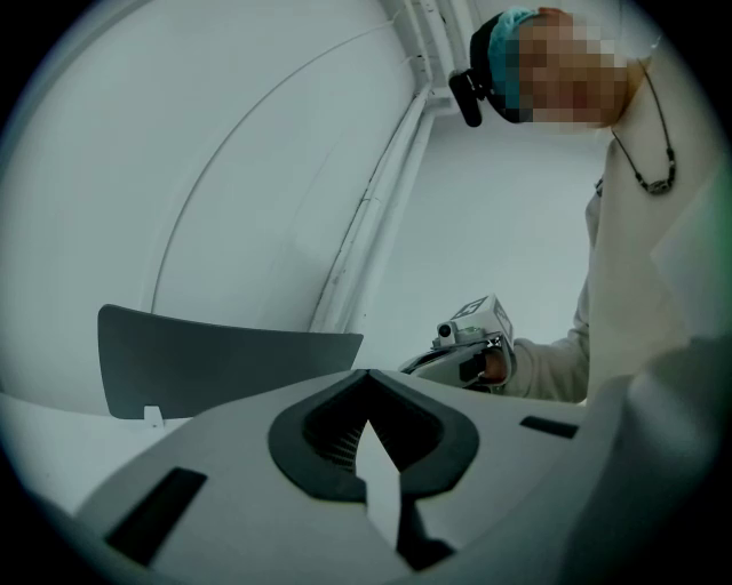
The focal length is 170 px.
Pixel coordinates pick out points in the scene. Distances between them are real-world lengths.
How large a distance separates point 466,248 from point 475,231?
134mm

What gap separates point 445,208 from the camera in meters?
1.033

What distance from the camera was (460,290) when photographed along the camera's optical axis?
2.895 feet

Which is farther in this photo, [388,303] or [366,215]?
[388,303]

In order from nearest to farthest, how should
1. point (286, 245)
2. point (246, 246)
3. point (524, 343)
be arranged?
1. point (524, 343)
2. point (246, 246)
3. point (286, 245)

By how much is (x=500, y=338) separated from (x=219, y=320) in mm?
579

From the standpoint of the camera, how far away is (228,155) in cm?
27.4

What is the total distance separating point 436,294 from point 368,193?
63.1 cm

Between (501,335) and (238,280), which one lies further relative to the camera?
(238,280)

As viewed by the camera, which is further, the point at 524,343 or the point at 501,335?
the point at 524,343

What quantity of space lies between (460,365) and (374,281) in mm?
691

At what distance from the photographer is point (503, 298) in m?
0.778

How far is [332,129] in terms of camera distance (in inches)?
18.73

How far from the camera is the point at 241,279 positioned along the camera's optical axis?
404 millimetres

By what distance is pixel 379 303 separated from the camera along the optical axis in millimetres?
1048

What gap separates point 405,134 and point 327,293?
3.151 ft

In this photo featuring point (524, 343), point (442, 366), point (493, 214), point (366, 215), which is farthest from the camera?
point (493, 214)

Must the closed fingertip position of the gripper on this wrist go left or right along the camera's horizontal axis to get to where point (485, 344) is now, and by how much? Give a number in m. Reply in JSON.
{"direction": "right", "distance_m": 0.126}

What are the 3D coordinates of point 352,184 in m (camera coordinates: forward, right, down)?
(0.655, -0.059, -0.436)

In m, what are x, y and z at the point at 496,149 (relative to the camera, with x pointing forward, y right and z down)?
(0.974, 1.059, -1.144)

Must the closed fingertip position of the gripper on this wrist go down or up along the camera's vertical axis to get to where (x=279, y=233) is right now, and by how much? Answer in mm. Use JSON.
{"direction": "up", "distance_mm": 216}

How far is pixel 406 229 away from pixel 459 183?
21.06 inches

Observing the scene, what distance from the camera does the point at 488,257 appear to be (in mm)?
857

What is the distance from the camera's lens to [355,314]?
0.793 m

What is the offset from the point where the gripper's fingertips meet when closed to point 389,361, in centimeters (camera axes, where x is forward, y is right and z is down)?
(82.3, 11.9, 36.2)

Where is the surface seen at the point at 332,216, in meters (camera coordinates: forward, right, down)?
(0.617, -0.131, -0.274)

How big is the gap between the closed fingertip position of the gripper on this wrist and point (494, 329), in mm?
161
